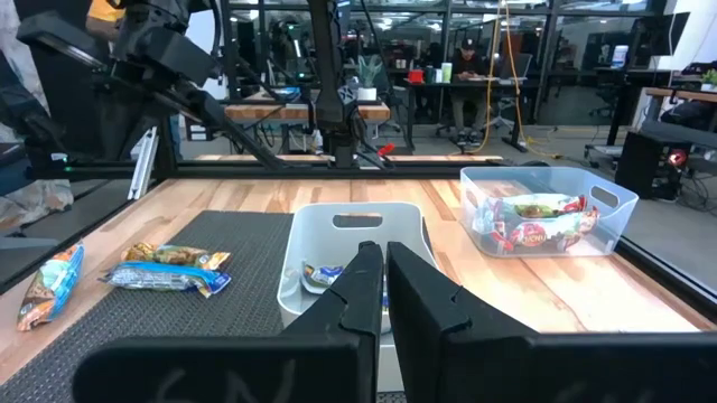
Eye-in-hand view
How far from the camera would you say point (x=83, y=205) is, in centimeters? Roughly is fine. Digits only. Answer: 281
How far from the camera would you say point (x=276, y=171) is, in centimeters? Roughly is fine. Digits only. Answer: 77
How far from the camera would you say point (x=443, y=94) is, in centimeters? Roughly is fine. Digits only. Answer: 387
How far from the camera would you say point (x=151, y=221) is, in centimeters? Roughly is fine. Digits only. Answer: 56
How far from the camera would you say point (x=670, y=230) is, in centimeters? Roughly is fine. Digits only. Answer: 240
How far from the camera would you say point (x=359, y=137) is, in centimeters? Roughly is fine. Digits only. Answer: 74
